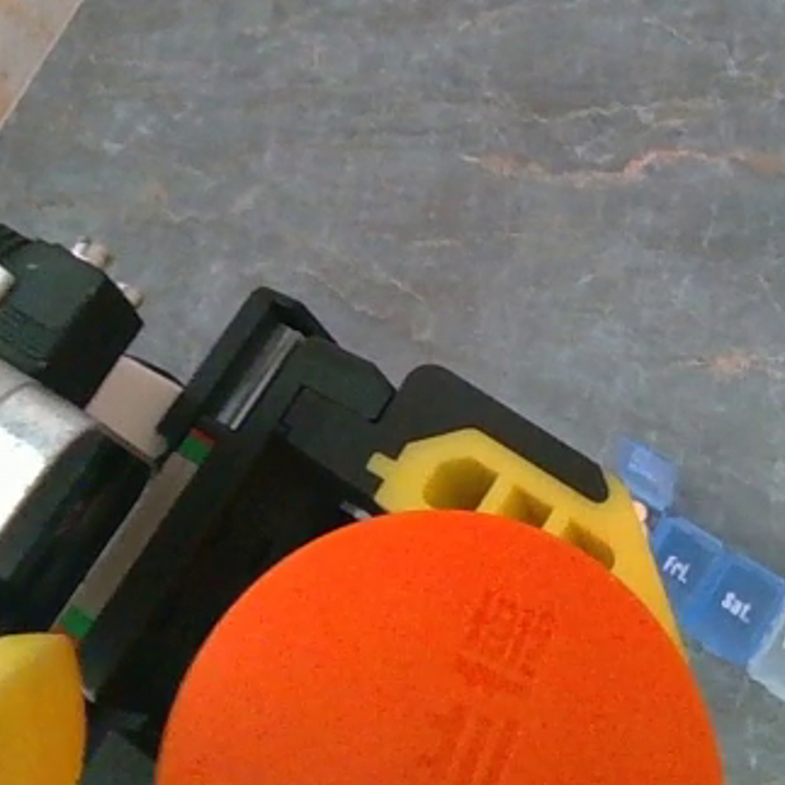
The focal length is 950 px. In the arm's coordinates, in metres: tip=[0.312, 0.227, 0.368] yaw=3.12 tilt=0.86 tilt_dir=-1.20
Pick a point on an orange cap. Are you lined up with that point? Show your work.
Orange cap: at (438, 715)
Where the gripper would land if lowered vertically: (448, 682)
Error right in the image ~ 0.004 m
Error up in the image ~ -0.003 m
Image right, in the arm's axes = (cos(yaw), sin(yaw)) = (cos(3.12), sin(3.12)) = (-1.000, 0.022)
Image up, in the arm's axes = (-sin(yaw), cos(yaw)) = (-0.022, -1.000)
Move = error right * image right + error up * image up = 0.004 * (-1.000, 0.022) + (-0.003) * (-0.022, -1.000) = (-0.004, 0.003) m
Goal = tip + move = (0.312, 0.227) + (-0.004, 0.003) = (0.308, 0.230) m
Length of the move = sqrt((-0.004)**2 + 0.003**2) = 0.005 m
Lined up (within 0.02 m)? 0.005 < 0.02, so yes
